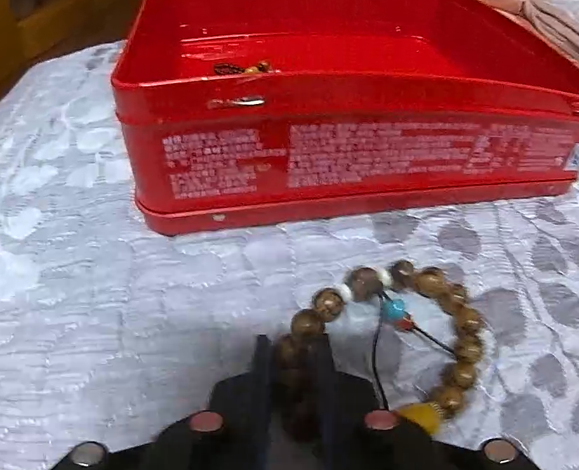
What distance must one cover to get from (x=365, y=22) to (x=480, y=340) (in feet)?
0.982

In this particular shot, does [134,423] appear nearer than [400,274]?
Yes

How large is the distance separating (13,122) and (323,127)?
0.222 meters

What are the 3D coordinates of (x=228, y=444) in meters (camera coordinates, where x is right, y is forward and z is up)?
(-0.013, 0.073, -0.044)

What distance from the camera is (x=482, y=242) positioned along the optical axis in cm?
16.3

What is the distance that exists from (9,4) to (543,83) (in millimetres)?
1793

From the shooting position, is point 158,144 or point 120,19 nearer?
point 158,144

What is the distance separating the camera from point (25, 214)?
0.158 m

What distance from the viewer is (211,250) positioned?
15.3cm

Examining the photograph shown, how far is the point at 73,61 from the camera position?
0.902ft

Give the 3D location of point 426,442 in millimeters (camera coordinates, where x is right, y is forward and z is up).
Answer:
(28, 68, -42)

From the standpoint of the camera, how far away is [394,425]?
0.075 meters

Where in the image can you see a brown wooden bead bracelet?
(463,322)

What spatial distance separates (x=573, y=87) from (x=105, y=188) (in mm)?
269

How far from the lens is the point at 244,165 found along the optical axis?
136mm

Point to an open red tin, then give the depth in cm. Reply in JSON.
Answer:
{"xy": [355, 144], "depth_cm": 13.9}

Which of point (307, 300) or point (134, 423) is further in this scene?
point (307, 300)

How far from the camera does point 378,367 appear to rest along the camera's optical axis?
12.3 centimetres

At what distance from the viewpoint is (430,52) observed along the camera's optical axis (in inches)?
12.42
